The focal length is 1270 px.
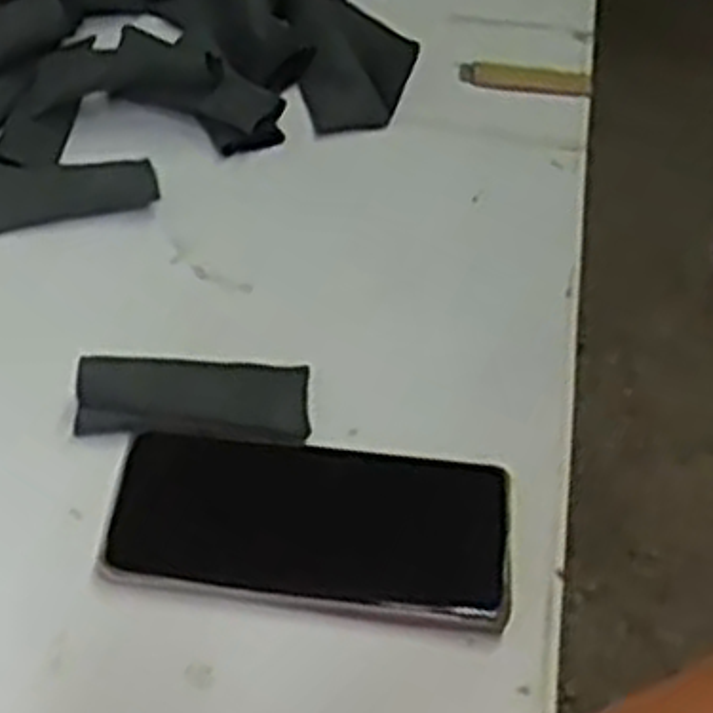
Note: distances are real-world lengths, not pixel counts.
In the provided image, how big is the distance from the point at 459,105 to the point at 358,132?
0.07 m

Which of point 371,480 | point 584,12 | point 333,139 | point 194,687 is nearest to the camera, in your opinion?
point 194,687

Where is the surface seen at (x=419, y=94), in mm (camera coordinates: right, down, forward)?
(36, -153, 735)

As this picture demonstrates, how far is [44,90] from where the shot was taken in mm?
692

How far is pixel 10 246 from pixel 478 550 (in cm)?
28.6

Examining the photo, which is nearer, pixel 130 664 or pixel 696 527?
pixel 130 664

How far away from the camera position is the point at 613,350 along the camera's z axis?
1.56m

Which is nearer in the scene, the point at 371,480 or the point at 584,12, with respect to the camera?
the point at 371,480

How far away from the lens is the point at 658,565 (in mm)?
1423

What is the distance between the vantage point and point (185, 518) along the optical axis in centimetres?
51.5

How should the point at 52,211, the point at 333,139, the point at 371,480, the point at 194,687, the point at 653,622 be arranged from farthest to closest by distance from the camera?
the point at 653,622 > the point at 333,139 > the point at 52,211 > the point at 371,480 > the point at 194,687

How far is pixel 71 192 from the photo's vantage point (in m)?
0.65

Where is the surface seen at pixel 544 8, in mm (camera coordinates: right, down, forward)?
(118, -219, 799)

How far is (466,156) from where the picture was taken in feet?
2.32

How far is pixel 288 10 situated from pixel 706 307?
103.7cm

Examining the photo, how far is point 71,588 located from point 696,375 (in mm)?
1231

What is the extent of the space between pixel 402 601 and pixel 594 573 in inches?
36.93

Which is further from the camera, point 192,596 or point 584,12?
point 584,12

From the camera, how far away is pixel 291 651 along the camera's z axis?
495 mm

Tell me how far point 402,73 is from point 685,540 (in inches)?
34.68

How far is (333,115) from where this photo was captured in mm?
715

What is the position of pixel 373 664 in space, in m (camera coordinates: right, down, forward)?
(0.006, 0.118, 0.495)

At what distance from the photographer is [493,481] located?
53.8 cm
